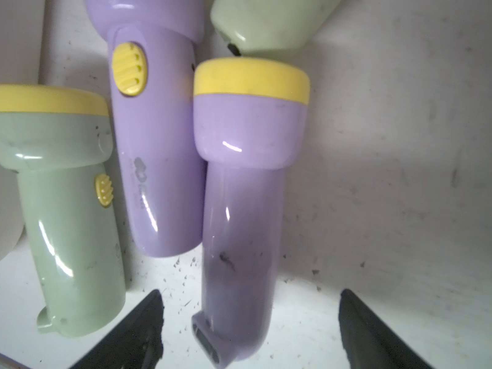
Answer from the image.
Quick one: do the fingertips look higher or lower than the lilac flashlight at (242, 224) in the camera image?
lower
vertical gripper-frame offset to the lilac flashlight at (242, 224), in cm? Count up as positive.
+3.6
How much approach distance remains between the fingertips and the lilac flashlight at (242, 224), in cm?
0.6
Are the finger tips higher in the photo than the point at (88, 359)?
yes
